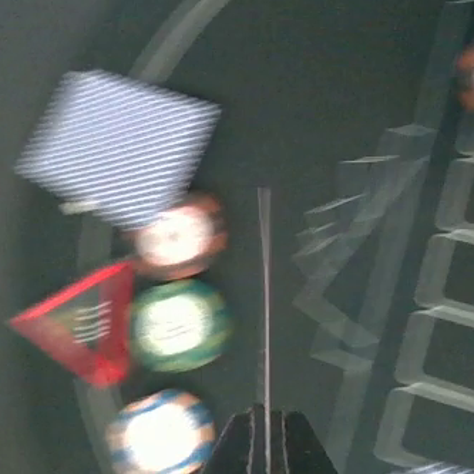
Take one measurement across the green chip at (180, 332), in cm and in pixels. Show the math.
Actual size ≈ 4.2 cm
Endpoints: (180, 281), (180, 370)
Apparent size = 370 − 281 = 89 px
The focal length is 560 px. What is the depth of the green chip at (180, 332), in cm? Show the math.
Depth = focal length × actual size ÷ apparent size = 560 × 4.2 ÷ 89 = 26.4 cm
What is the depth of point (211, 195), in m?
0.282
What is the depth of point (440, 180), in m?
0.255
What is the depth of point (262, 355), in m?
0.268
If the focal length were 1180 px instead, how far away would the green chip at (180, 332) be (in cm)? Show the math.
Depth = focal length × actual size ÷ apparent size = 1180 × 4.2 ÷ 89 = 55.7 cm
